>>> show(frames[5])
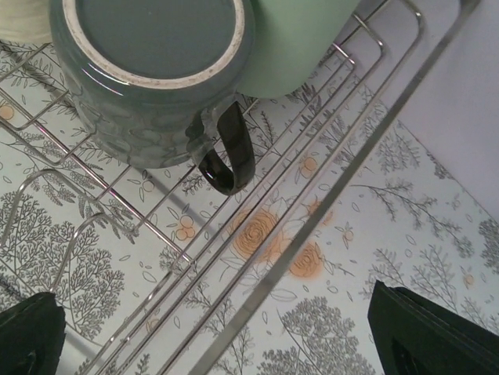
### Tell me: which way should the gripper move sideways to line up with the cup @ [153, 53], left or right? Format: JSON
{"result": "left"}

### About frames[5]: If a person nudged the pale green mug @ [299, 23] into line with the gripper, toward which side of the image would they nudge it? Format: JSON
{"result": "left"}

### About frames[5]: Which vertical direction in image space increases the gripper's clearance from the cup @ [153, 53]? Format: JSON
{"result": "down"}

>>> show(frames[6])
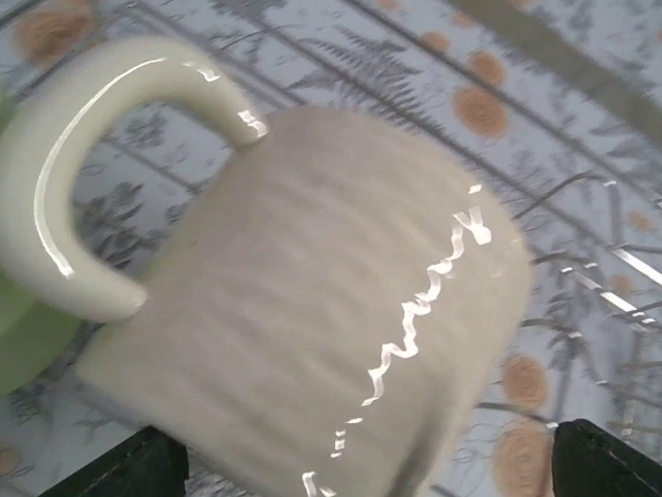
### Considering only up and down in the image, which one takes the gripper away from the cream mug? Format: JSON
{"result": "down"}

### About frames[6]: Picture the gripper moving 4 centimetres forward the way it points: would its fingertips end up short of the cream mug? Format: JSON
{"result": false}

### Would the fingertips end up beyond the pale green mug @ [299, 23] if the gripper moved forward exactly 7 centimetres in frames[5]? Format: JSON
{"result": false}

